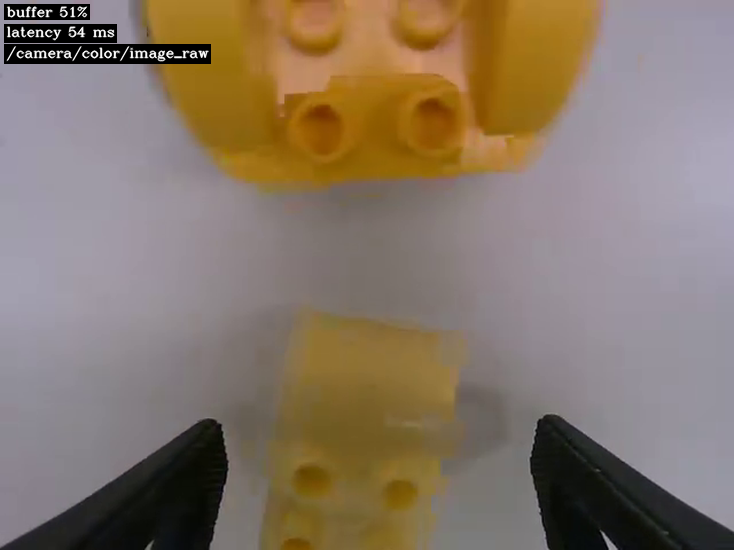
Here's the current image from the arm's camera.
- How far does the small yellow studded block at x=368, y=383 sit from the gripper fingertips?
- about 0.5 inches
